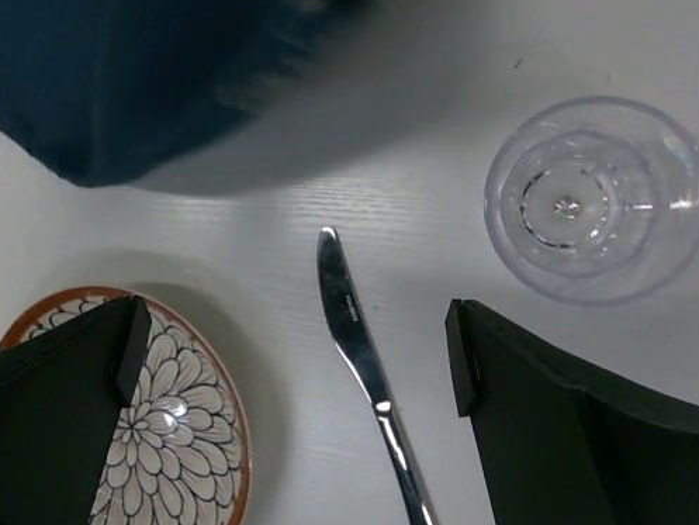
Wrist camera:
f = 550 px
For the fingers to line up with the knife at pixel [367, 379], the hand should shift 37 millimeters right.
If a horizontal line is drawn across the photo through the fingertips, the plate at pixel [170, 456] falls below it.
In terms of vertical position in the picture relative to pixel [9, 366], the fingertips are further up.
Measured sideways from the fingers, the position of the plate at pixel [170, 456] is 92 millimeters left.
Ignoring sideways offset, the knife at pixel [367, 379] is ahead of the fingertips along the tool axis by 71 millimeters.
